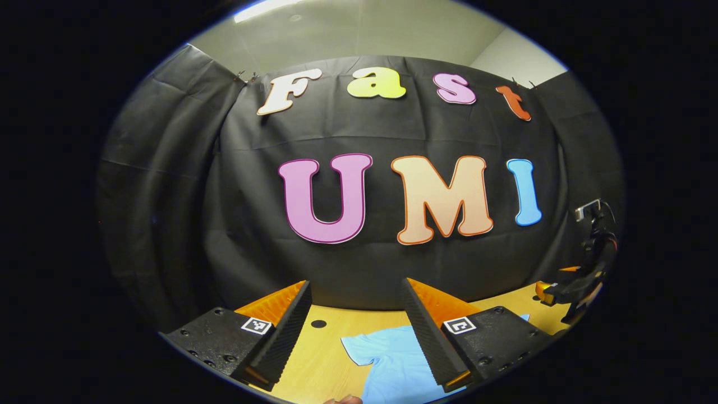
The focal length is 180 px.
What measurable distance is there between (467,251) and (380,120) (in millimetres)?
578

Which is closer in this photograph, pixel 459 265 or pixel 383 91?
pixel 459 265

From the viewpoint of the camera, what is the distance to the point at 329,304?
0.571m

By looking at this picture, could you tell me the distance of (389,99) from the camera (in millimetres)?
551

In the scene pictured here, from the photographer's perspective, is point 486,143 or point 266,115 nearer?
point 486,143

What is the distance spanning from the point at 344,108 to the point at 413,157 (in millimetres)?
318

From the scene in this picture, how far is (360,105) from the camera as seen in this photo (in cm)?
55.6

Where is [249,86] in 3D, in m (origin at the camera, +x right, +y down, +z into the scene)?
(-0.594, -0.739, 0.623)

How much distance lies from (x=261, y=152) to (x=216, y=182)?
27.3cm

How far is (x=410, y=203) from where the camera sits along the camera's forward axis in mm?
519

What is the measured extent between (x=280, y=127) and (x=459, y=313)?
741 millimetres

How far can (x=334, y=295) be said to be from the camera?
56.0 centimetres

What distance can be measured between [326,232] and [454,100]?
0.753 m

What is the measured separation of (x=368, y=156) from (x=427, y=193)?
215mm

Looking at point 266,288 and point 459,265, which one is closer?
point 459,265

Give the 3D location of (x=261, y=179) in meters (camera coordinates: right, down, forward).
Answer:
(-0.352, -0.105, 0.572)

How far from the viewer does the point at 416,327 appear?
8.7cm

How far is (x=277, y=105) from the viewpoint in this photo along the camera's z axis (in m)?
0.589

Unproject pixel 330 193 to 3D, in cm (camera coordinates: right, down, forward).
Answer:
(-8.9, -4.3, 55.0)

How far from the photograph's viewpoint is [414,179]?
52.2 cm

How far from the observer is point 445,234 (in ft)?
1.645
